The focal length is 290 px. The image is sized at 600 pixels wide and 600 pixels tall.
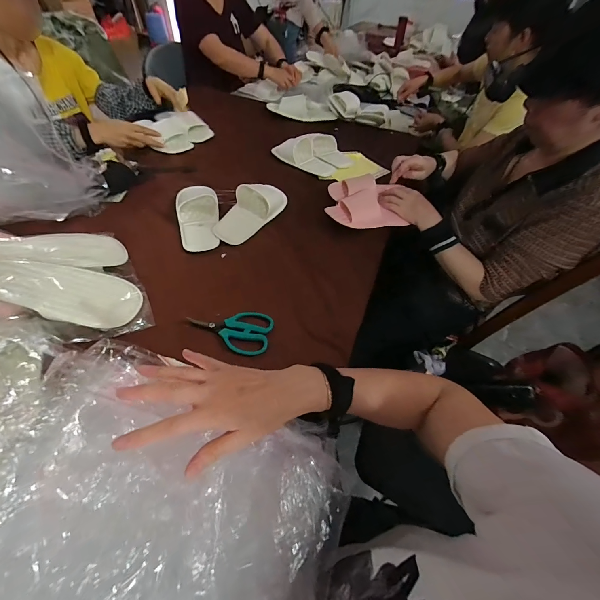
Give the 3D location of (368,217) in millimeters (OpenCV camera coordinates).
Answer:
(163, -196, 682)

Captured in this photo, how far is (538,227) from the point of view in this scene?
1.957 feet

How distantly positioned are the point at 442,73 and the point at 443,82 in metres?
0.116

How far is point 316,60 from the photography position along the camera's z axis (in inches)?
66.07

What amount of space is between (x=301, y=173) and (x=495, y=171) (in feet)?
1.689

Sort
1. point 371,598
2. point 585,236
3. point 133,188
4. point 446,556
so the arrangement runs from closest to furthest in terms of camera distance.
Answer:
point 446,556, point 371,598, point 585,236, point 133,188

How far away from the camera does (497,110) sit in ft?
3.468

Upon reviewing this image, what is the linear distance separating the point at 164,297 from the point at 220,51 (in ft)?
4.629

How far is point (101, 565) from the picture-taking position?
9.99 inches

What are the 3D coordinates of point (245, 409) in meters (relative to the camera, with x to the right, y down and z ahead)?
(-0.055, 0.111, 0.290)

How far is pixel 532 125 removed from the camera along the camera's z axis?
0.663 metres

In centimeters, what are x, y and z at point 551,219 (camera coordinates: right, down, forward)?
(49.7, -16.0, 56.9)

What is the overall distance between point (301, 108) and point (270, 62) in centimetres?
75.9

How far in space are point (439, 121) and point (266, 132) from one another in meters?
0.748

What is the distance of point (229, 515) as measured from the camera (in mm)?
295

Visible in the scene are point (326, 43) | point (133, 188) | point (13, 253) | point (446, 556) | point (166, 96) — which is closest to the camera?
point (446, 556)

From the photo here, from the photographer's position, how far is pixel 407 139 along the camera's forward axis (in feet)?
3.323

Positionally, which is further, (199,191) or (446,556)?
(199,191)

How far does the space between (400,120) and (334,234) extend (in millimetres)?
955

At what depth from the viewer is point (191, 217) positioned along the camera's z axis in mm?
668

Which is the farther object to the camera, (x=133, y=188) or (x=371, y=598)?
(x=133, y=188)

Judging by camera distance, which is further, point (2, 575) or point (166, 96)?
point (166, 96)

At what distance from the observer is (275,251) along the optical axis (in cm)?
61.3
